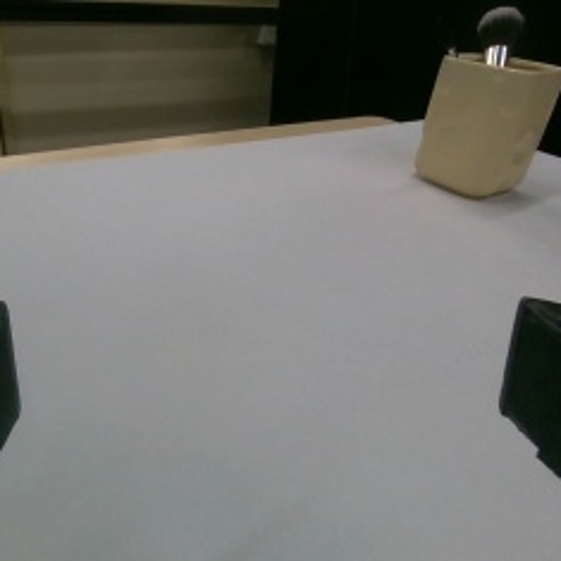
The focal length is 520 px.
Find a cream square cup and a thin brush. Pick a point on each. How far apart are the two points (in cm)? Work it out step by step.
Cream square cup: at (490, 101), depth ≈ 41.9 cm
Thin brush: at (500, 25), depth ≈ 45.9 cm
Gap across the image ≈ 8.9 cm
Depth gap = 45.9 − 41.9 = 4.0 cm
Straight-line distance = √(gap across the image² + depth gap²) = √(8.9² + 4.0²) = 9.8 cm
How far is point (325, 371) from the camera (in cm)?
25.1
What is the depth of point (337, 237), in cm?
37.7
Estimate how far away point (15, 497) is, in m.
0.18
